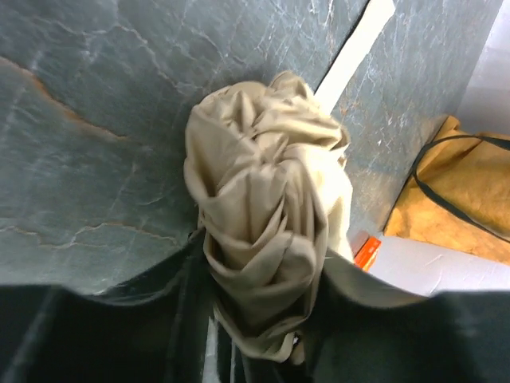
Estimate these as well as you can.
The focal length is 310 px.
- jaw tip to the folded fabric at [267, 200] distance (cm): 5.3
